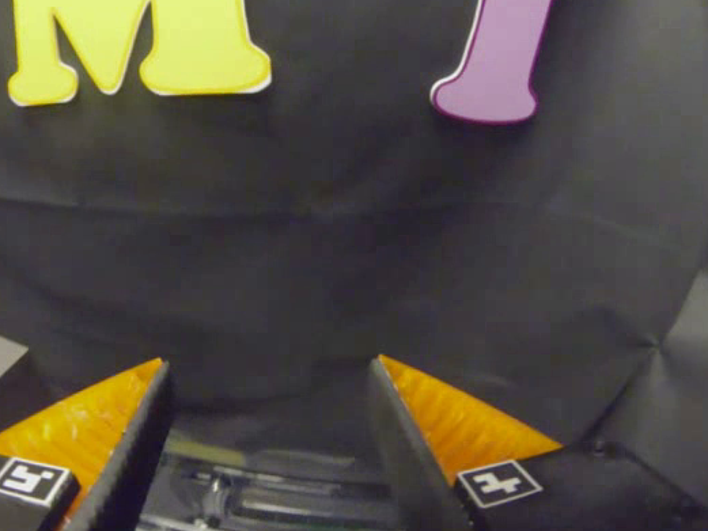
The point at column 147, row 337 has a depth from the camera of 27 inches.
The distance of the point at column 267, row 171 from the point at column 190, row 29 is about 9 inches.
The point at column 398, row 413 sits 5 inches from the camera.
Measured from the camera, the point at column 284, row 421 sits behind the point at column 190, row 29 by 18 inches.
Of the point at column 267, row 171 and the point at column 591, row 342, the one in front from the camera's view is the point at column 267, row 171.
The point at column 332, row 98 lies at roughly 18 inches from the camera.
